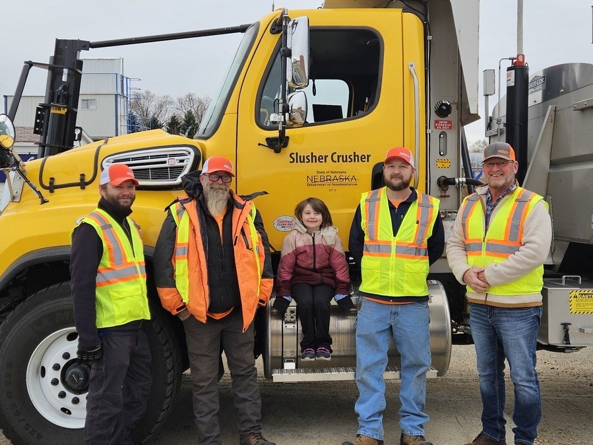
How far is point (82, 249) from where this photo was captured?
141 inches

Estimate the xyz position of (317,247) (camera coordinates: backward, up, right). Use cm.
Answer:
(-424, -17, 14)

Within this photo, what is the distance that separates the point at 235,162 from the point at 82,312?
1.43 meters

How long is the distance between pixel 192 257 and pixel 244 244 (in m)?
0.33

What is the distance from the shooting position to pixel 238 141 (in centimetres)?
430

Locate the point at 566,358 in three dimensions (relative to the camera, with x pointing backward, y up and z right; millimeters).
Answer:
(-7011, -1546, 3070)

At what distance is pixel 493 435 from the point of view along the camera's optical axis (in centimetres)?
401

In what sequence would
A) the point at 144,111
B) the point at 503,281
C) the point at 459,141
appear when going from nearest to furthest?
the point at 503,281
the point at 459,141
the point at 144,111

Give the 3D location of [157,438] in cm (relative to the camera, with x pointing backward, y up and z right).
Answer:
(-463, -159, -102)

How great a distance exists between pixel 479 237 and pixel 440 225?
0.28 m

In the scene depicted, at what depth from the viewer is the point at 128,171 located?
3758 mm

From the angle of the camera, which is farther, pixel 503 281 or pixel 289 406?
pixel 289 406

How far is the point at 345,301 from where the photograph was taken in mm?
4254

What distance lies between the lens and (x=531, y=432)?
3.83 metres

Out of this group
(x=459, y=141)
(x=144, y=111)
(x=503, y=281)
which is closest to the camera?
(x=503, y=281)

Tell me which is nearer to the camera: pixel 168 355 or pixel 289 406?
pixel 168 355

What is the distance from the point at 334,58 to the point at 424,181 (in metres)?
1.12

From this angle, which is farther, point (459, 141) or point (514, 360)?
point (459, 141)

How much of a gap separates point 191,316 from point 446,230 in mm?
1911

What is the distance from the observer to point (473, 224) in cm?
396

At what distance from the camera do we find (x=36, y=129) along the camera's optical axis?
520cm

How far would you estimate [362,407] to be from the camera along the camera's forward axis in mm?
4018

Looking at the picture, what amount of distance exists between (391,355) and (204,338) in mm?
1285
